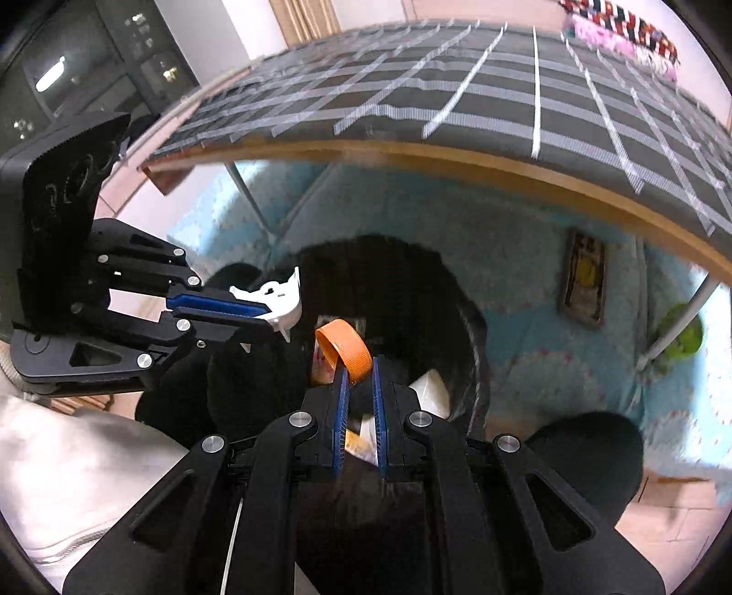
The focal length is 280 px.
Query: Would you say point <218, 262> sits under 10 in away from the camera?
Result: No.
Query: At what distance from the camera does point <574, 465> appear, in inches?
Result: About 6.5 in.
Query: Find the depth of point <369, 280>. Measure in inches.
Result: About 9.4 in.
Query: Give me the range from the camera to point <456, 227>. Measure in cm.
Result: About 39.8 cm.
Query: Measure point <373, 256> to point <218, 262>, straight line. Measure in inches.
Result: About 18.5 in.
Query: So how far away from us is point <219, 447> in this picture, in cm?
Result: About 6.2 cm.
